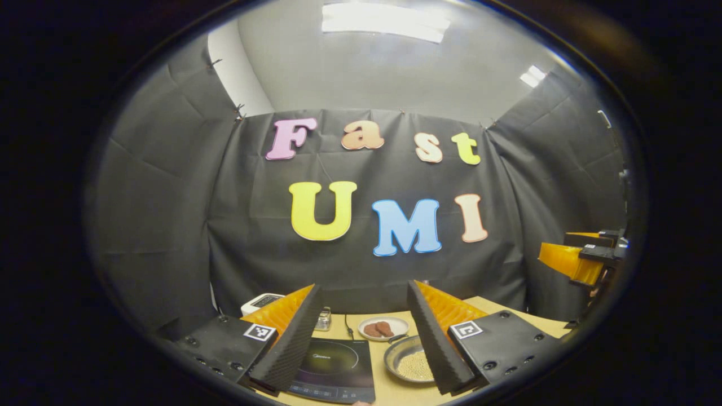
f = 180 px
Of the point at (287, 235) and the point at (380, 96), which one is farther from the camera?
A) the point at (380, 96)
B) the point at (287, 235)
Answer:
A
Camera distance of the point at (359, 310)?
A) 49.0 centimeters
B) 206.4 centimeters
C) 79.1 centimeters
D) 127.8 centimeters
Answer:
C
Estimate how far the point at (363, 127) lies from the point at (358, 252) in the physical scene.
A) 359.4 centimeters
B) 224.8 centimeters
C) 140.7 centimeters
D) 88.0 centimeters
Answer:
D
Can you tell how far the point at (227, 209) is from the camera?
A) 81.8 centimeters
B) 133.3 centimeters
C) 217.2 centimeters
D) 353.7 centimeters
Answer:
A
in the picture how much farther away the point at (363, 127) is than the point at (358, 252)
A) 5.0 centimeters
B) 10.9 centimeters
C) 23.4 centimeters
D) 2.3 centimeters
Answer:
C
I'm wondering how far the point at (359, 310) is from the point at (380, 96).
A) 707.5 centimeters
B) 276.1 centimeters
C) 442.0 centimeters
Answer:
B
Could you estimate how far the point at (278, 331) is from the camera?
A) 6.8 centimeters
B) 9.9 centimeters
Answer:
A
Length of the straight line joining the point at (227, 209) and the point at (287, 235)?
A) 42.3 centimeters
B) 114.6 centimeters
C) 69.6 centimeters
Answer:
A
